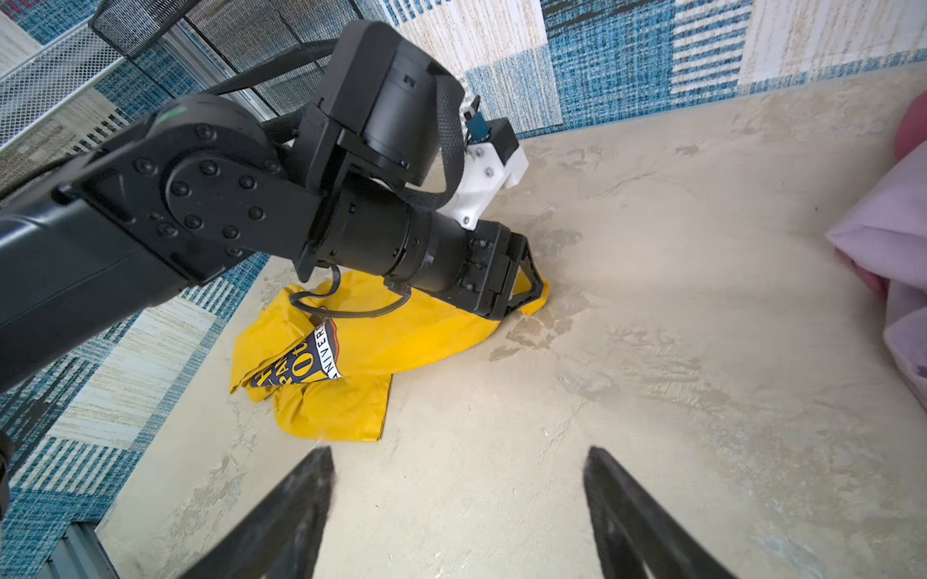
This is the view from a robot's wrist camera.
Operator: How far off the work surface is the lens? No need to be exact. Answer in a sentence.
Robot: The lens's height over the work surface is 31 centimeters.
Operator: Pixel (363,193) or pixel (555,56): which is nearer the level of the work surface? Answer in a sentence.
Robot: The one that's lower is pixel (555,56).
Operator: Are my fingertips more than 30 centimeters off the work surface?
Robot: Nope.
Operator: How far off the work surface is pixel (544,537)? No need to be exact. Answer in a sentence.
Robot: Relative to the work surface, the height of pixel (544,537) is 0 centimeters.
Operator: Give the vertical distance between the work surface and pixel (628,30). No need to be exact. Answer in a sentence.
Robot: Measured up from the work surface, pixel (628,30) is at 9 centimeters.
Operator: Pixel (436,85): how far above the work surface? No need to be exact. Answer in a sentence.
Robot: Relative to the work surface, the height of pixel (436,85) is 25 centimeters.
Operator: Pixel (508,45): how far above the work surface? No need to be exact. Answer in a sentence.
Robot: Measured up from the work surface, pixel (508,45) is at 12 centimeters.
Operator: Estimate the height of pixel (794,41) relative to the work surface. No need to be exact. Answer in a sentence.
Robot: Measured up from the work surface, pixel (794,41) is at 3 centimeters.
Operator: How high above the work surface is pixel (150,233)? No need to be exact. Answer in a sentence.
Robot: Pixel (150,233) is 28 centimeters above the work surface.
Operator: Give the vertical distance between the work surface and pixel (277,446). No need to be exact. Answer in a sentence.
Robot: Measured up from the work surface, pixel (277,446) is at 0 centimeters.
